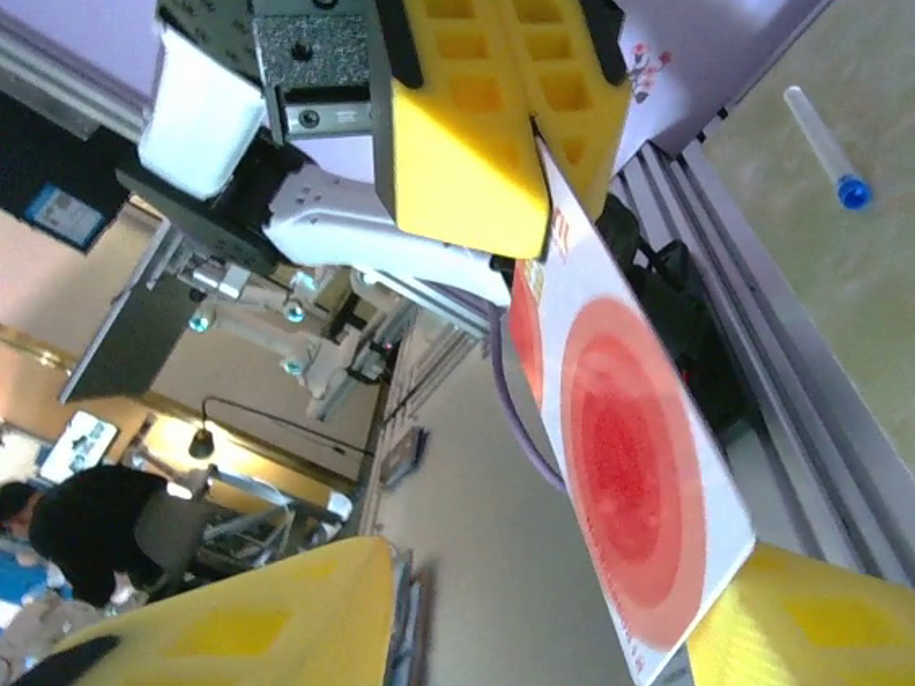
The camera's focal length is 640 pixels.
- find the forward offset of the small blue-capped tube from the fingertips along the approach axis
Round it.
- ~31 cm
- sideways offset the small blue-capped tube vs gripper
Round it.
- Right by 20 cm
